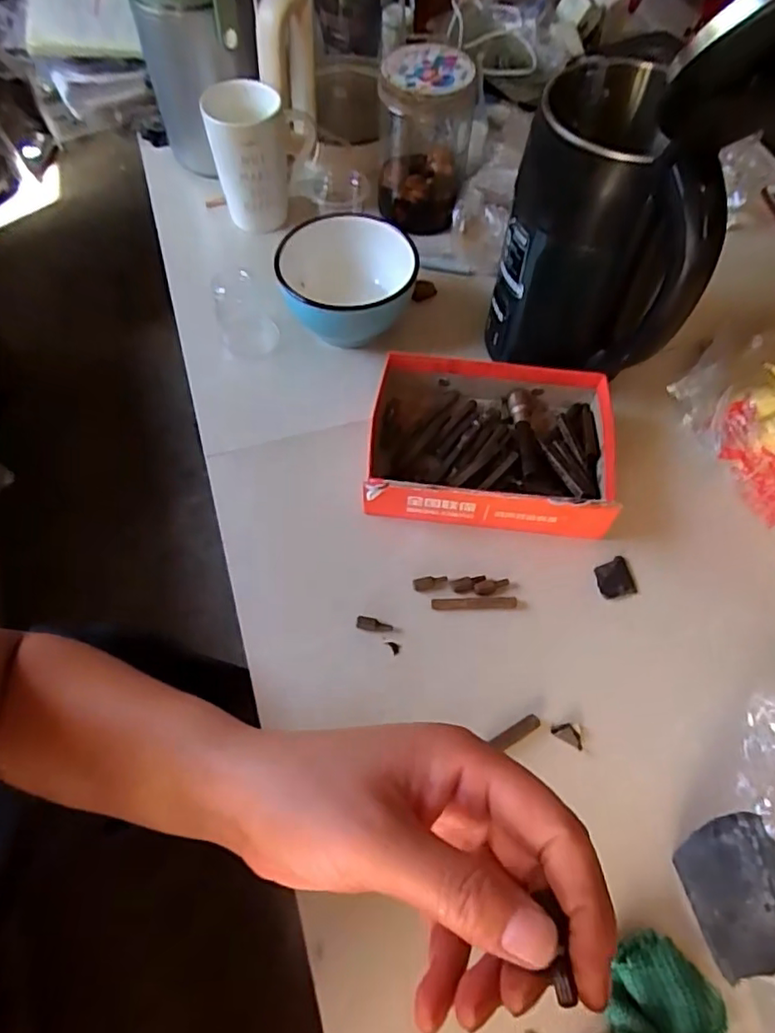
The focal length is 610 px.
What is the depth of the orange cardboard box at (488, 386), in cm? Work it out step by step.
Edge pixels: (369, 431), (616, 459)
Actual size ≈ 22.5 cm
Size in the image = √((616 - 369)² + (459 - 431)²) = 249 px
Distance = focal length · actual size / size in the image = 610 · 22.5 / 249 = 55.1 cm
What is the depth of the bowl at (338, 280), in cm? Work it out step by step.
Edge pixels: (273, 270), (419, 270)
Actual size ≈ 14.9 cm
Size in the image = 419 - 273 = 146 px
Distance = focal length · actual size / size in the image = 610 · 14.9 / 146 = 62.3 cm
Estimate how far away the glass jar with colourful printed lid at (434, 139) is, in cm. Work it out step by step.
Edge pixels: (427, 42), (427, 235)
Actual size ≈ 21.4 cm
Size in the image = 235 - 42 = 193 px
Distance = focal length · actual size / size in the image = 610 · 21.4 / 193 = 67.6 cm
